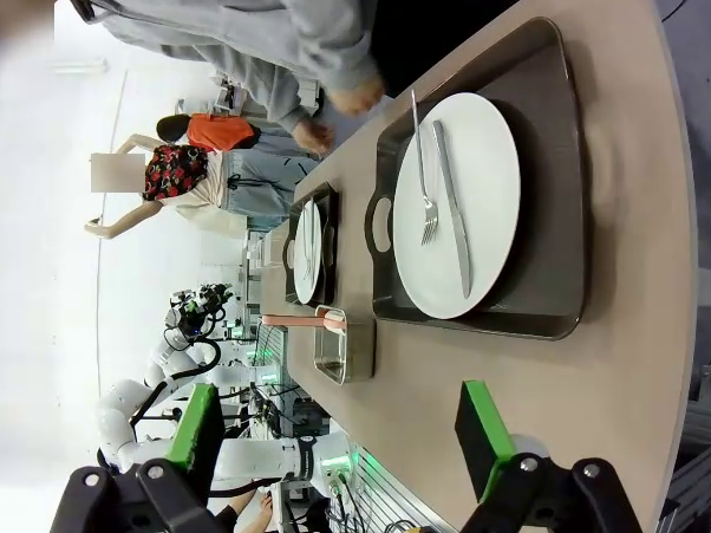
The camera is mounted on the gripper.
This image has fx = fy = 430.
The real-world distance between the point at column 313, row 187 and the point at column 248, row 455 is approximately 0.734 m.
The real-world distance between the point at column 392, row 285 and the point at column 618, row 368 is approximately 0.392 m.
The real-world distance between the point at column 461, row 136 and the point at column 130, row 366 is approximately 5.177 m.
When the point at column 313, row 187 and the point at column 130, row 366 are compared by camera distance, the farther is the point at column 130, row 366.
The point at column 248, row 455 has a depth from the camera of 1.018 m.
The distance from the camera to the point at column 618, row 368 is 0.276 m.
In this image, the depth of the point at column 553, row 426 is roughly 0.330 m.
The depth of the point at column 392, row 285 exceeds that of the point at column 461, row 136 by 0.167 m.
